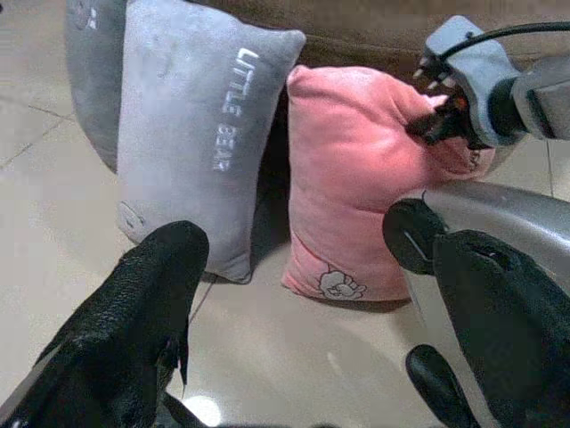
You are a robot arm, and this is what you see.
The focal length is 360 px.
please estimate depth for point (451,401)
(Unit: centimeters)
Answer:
52.7
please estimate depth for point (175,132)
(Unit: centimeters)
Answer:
46.8
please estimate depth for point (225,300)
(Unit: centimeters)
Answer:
62.8
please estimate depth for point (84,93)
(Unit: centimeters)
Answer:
64.9
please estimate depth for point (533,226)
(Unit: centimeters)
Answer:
28.7
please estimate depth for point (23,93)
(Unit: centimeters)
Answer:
96.3
